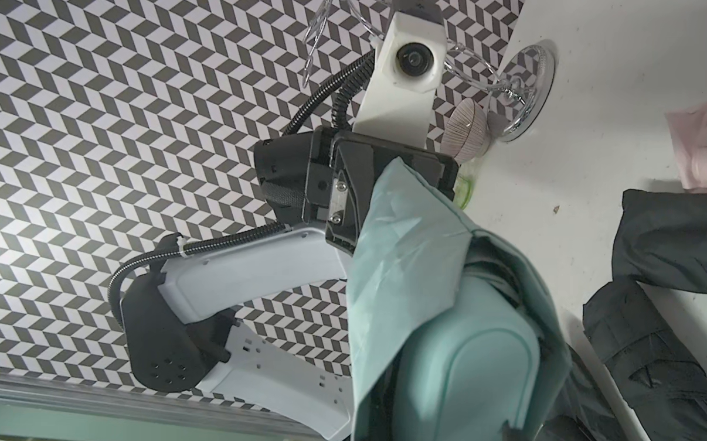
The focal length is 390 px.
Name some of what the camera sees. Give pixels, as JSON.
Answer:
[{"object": "mint umbrella", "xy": [468, 392]}]

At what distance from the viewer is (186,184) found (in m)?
0.71

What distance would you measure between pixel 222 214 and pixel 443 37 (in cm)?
56.7

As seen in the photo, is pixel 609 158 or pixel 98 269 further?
pixel 98 269

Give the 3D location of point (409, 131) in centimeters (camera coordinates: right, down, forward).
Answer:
(4.1, -5.6, 26.6)

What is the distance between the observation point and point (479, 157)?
65.9 centimetres

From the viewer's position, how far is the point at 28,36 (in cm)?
62.5

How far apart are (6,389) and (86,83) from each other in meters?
0.49

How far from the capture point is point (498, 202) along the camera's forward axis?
566 millimetres

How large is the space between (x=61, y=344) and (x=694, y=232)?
2.988 ft

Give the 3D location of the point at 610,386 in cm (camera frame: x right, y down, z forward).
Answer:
(22.8, 13.7, 31.7)

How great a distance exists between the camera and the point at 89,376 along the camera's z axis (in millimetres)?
771

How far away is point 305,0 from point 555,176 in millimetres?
472

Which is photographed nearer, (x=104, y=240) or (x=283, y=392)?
(x=283, y=392)

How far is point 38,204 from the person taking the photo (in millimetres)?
684

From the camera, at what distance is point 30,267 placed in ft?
2.32

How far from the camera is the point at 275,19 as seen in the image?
0.66m
